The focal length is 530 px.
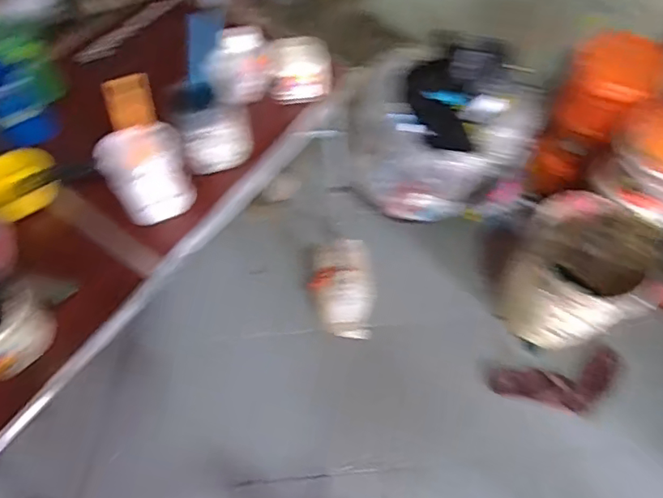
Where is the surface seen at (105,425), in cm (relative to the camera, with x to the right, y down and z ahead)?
(-63.1, 49.2, 144.9)

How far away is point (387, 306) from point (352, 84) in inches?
27.17

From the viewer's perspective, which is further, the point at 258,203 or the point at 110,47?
the point at 258,203

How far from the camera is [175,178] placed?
908 mm

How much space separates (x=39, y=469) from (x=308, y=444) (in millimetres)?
710

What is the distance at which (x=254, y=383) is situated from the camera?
1.544 m

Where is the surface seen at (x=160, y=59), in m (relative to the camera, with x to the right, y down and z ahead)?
(-0.442, -0.485, 1.349)

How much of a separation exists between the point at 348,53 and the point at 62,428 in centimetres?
159.1

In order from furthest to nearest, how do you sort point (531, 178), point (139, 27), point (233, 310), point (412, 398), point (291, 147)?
point (531, 178) > point (233, 310) > point (412, 398) > point (139, 27) > point (291, 147)

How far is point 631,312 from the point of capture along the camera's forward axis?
129.9 centimetres

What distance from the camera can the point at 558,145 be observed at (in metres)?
1.624

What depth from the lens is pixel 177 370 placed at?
153.7cm

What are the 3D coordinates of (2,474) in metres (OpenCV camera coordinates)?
(-0.839, 0.573, 1.311)

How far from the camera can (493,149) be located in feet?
4.924

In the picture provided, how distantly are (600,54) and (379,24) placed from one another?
784 mm

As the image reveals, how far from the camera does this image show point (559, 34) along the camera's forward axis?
1.533 metres

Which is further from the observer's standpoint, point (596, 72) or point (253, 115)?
point (596, 72)

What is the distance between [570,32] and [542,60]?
0.349 feet

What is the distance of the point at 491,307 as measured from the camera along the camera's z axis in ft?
5.147

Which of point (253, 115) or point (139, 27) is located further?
point (139, 27)

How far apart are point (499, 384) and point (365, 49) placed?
1282mm

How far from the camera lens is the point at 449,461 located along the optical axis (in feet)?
4.617

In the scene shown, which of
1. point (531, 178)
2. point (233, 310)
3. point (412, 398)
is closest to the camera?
point (412, 398)
